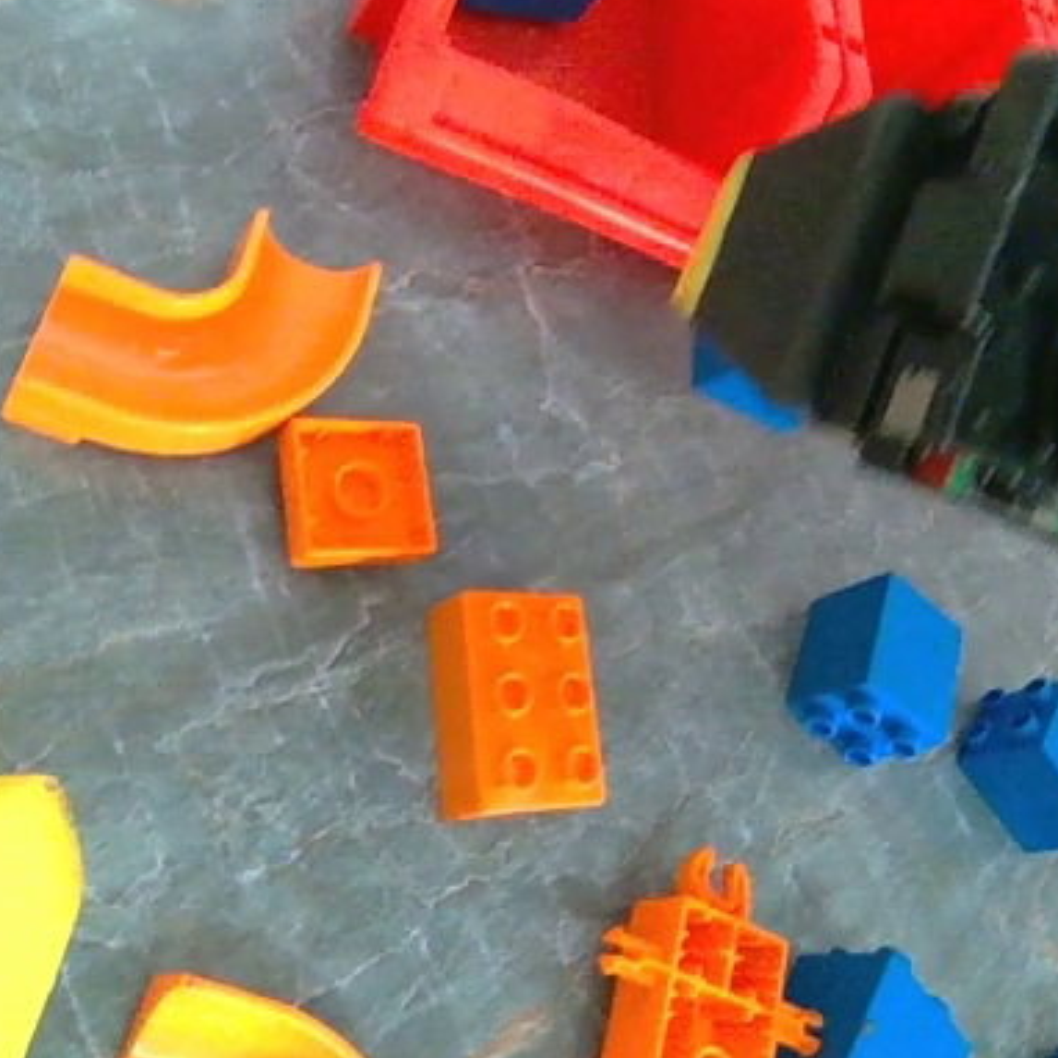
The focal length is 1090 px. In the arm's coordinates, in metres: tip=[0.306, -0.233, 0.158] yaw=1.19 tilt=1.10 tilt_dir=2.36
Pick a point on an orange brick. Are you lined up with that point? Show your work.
Orange brick: at (519, 724)
Going straight down, the gripper lands at: (130, 933)
Offset right in the image ≈ 0.068 m
Offset up in the image ≈ 0.043 m
Image right, in the arm's axes = (cos(yaw), sin(yaw)) = (cos(1.19), sin(1.19)) = (0.372, 0.928)
Image up, in the arm's axes = (-sin(yaw), cos(yaw)) = (-0.928, 0.372)
Move = offset right * image right + offset up * image up = 0.068 * (0.372, 0.928) + 0.043 * (-0.928, 0.372) = (-0.015, 0.079) m
Goal = tip + move = (0.306, -0.233) + (-0.015, 0.079) = (0.291, -0.154) m
Distance to move = sqrt((-0.015)^2 + 0.079^2) = 0.080 m
Lined up (within 0.02 m)? 0.080 >= 0.02, so no
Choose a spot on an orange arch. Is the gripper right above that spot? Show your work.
Orange arch: at (137, 366)
Going straight down, the gripper lands at: (130, 933)
Offset right in the image ≈ -0.023 m
Offset up in the image ≈ 0.106 m
Image right, in the arm's axes = (cos(yaw), sin(yaw)) = (cos(1.19), sin(1.19)) = (0.372, 0.928)
Image up, in the arm's axes = (-sin(yaw), cos(yaw)) = (-0.928, 0.372)
Move = offset right * image right + offset up * image up = -0.023 * (0.372, 0.928) + 0.106 * (-0.928, 0.372) = (-0.107, 0.018) m
Goal = tip + move = (0.306, -0.233) + (-0.107, 0.018) = (0.199, -0.215) m
Distance to move = sqrt((-0.107)^2 + 0.018^2) = 0.109 m
Lined up (within 0.02 m)? 0.109 >= 0.02, so no
